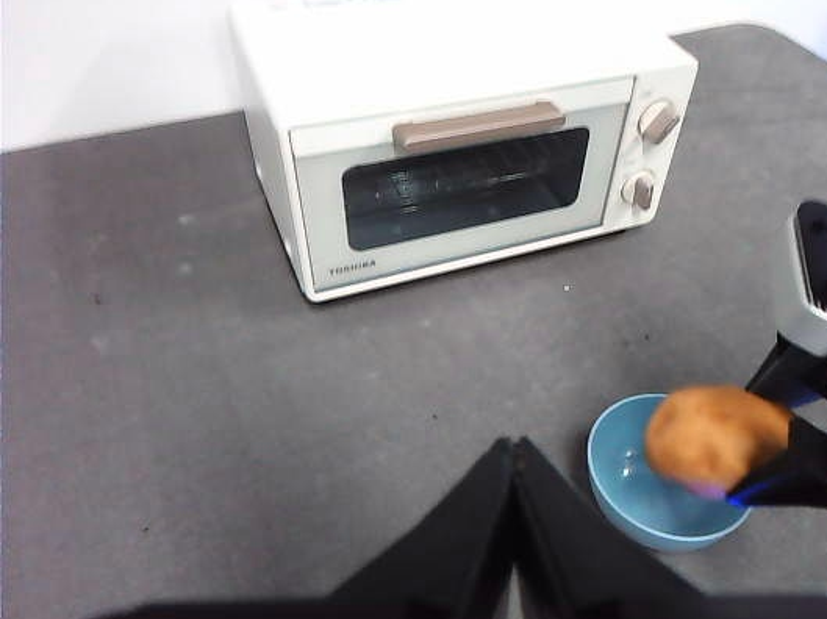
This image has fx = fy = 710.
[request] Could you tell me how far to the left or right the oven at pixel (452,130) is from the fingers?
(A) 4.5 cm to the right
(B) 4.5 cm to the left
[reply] (B) 4.5 cm to the left
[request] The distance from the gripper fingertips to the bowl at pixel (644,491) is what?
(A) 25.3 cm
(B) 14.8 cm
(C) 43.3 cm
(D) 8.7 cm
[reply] (C) 43.3 cm
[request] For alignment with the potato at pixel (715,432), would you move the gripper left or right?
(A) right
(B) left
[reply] (A) right
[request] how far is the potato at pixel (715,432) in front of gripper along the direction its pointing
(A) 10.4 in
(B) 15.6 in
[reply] (A) 10.4 in
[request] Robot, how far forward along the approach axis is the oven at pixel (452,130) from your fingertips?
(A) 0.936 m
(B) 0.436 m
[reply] (B) 0.436 m
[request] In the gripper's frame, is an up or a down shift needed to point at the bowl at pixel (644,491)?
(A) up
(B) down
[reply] (B) down
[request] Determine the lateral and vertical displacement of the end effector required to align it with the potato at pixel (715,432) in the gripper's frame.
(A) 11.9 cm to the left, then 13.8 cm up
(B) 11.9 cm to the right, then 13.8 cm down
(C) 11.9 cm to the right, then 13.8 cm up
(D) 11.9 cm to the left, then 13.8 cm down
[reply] (B) 11.9 cm to the right, then 13.8 cm down
